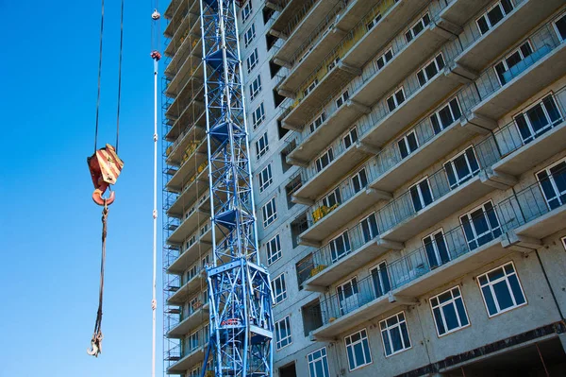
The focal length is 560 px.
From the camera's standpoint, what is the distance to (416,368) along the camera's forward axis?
25.3 m

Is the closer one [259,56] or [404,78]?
[404,78]

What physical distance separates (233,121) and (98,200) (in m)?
28.1

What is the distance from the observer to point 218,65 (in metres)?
46.1

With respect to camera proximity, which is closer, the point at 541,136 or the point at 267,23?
the point at 541,136

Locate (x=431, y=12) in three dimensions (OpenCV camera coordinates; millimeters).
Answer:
(7795, -9206, 29234)

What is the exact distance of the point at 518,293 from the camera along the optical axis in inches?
871

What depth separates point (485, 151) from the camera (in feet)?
81.4

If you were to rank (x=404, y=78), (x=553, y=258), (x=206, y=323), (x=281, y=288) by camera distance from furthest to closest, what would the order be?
1. (x=206, y=323)
2. (x=281, y=288)
3. (x=404, y=78)
4. (x=553, y=258)

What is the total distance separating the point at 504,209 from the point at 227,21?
32.6m

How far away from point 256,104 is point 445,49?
1906 centimetres

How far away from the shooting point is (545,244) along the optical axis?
21703 millimetres

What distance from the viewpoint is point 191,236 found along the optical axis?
50.7 meters

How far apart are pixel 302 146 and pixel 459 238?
12.4 meters

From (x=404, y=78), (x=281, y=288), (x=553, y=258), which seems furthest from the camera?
(x=281, y=288)

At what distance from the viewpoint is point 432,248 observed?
87.0 ft

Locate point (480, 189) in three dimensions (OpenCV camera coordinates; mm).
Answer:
(8496, 41, 23953)

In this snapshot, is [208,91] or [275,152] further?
[208,91]

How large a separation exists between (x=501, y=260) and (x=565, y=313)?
3419mm

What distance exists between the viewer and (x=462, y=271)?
24.2 m

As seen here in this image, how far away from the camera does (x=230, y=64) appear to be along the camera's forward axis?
1800 inches

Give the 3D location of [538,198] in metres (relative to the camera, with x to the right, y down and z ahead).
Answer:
(10.20, 0.41, 22.28)

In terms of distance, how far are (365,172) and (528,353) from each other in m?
12.5
